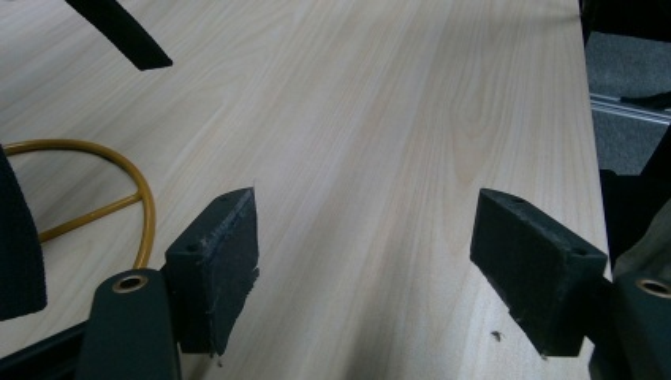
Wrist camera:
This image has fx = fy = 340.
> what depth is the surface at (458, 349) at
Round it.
14cm
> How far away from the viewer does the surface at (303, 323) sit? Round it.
14cm
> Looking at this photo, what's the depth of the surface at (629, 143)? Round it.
107cm
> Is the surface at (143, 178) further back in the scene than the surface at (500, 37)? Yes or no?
No
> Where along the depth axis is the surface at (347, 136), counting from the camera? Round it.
21cm
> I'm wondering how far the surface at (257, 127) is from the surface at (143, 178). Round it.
7cm
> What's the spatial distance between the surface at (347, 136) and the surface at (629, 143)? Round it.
126cm
